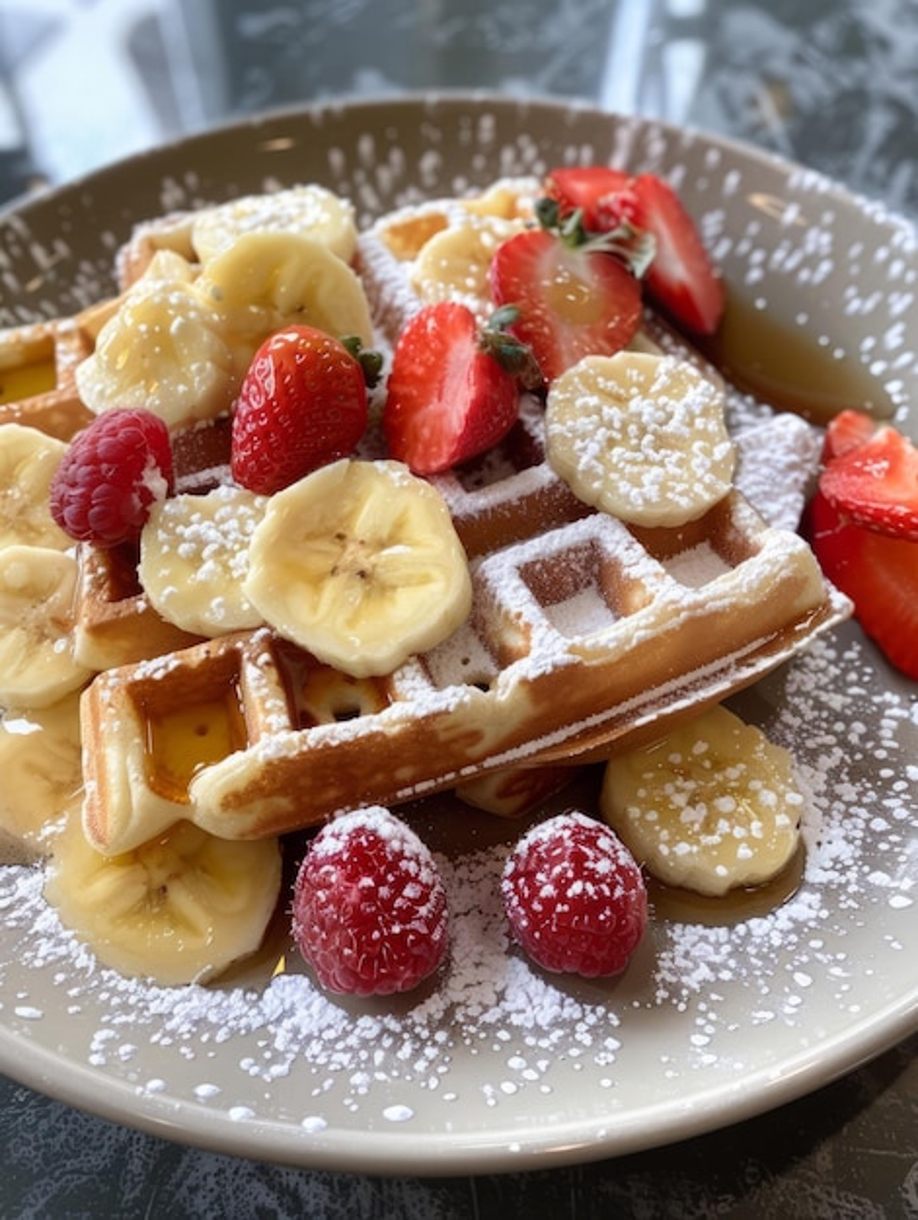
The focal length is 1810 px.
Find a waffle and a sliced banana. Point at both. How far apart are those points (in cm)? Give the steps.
Waffle: at (462, 700), depth: about 25.7 cm
Sliced banana: at (166, 901), depth: about 25.9 cm
Gap in the image plane: about 5.1 cm
Depth gap = 25.9 - 25.7 = 0.2 cm
Straight-line distance = sqrt(gap in the image plane^2 + depth gap^2) = sqrt(5.1^2 + 0.2^2) = 5.1 cm
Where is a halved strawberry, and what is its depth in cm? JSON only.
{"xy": [447, 390], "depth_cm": 27.7}
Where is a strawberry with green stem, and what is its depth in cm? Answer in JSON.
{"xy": [570, 287], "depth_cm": 30.1}
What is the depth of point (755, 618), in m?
0.269
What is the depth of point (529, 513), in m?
0.280
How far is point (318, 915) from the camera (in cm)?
24.4
